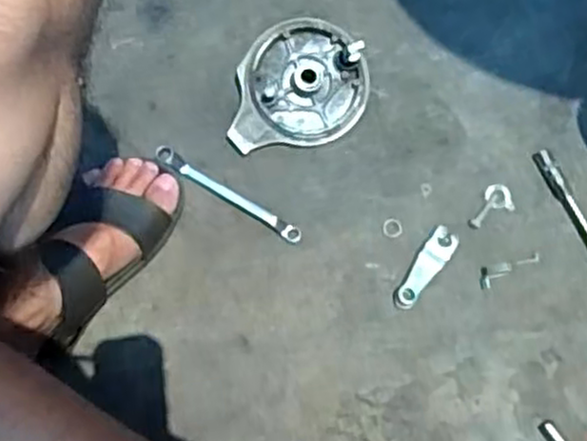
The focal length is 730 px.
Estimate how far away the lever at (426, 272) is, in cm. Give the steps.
Edges: (451, 232), (398, 308)
Physical span across the view: about 8.8 cm
Span in the image = sqrt((451 - 398)^2 + (308 - 232)^2) = 93 px
Distance = focal length * physical span / span in the image = 730 * 8.8 / 93 = 69.1 cm
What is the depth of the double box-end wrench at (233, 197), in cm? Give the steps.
Edges: (156, 151), (300, 242)
Physical span across the view: about 16.5 cm
Span in the image = sqrt((300 - 156)^2 + (242 - 151)^2) = 170 px
Distance = focal length * physical span / span in the image = 730 * 16.5 / 170 = 70.9 cm
